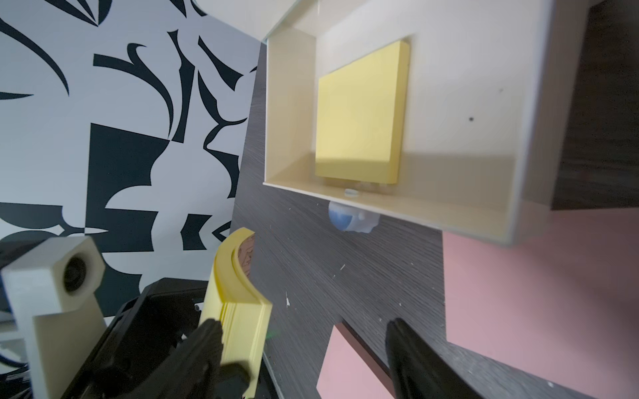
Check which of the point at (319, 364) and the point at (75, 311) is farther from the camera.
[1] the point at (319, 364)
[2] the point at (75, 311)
[1] the point at (319, 364)
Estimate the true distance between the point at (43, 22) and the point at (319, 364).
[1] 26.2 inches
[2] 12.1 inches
[1] 26.2 inches
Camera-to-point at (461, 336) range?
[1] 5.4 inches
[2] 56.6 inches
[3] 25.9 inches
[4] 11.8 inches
[1] 5.4 inches
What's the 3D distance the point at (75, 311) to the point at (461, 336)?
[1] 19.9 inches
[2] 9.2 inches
[2] 9.2 inches
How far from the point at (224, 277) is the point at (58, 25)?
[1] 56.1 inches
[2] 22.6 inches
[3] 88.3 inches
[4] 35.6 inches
[2] 22.6 inches
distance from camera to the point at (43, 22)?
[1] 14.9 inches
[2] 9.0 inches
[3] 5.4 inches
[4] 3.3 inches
[1] 14.9 inches
